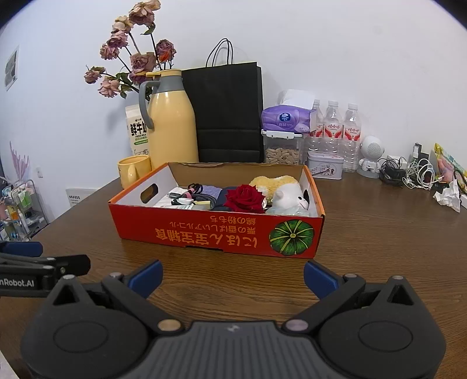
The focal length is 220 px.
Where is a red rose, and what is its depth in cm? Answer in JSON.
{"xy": [245, 198], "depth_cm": 30.3}
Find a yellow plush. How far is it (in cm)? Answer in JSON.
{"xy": [265, 184], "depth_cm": 41.2}
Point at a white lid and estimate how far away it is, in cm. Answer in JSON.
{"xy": [270, 133], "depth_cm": 55.7}
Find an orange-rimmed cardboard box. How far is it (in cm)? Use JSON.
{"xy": [231, 232], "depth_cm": 28.8}
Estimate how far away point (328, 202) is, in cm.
44.7
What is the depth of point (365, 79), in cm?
51.0
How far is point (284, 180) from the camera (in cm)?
40.1
